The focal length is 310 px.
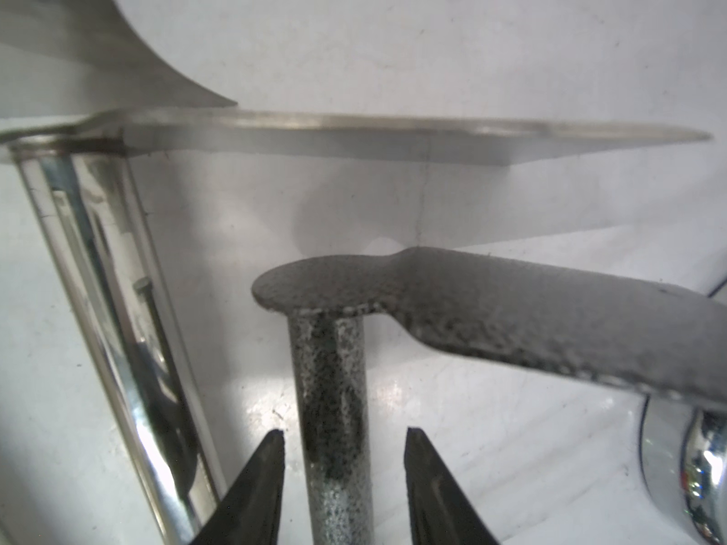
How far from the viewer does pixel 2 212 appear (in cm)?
8.6

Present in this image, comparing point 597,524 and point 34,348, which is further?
point 597,524

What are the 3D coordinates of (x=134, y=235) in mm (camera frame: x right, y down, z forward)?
(-60, -9, 77)

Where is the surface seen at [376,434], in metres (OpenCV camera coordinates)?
(0.005, 0.061, 0.124)

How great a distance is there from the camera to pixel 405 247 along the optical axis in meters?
0.111

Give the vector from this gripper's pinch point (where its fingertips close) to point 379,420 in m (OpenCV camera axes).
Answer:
(0.011, 0.004, 0.028)

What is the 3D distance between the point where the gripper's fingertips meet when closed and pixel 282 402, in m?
0.032

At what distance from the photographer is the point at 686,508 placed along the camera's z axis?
0.140 metres

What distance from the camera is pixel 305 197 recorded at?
0.332 feet

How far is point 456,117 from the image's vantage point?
10.5 cm

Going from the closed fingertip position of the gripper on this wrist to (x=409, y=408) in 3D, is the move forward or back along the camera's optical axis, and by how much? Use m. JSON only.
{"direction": "forward", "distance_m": 0.029}

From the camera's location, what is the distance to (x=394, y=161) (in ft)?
0.342

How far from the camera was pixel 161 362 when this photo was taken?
0.273 feet

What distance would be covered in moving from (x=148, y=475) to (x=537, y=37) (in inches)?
7.00

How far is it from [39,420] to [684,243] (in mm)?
252

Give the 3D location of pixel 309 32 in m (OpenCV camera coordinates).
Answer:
(-0.017, -0.068, 0.093)

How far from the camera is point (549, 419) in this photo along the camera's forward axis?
0.137 m

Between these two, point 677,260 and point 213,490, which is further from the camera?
point 677,260

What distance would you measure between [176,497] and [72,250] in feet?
0.242

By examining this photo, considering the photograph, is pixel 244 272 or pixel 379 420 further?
pixel 379 420

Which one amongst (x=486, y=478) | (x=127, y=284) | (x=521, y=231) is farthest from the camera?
(x=486, y=478)

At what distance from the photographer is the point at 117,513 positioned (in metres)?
0.111

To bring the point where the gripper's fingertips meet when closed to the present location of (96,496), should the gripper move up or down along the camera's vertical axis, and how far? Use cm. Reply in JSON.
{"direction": "down", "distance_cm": 2.8}

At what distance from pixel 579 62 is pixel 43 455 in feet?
0.747

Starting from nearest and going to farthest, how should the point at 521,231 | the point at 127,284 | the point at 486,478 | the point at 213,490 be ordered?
1. the point at 127,284
2. the point at 213,490
3. the point at 521,231
4. the point at 486,478

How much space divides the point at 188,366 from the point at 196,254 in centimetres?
3.4

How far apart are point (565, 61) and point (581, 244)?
0.199 feet
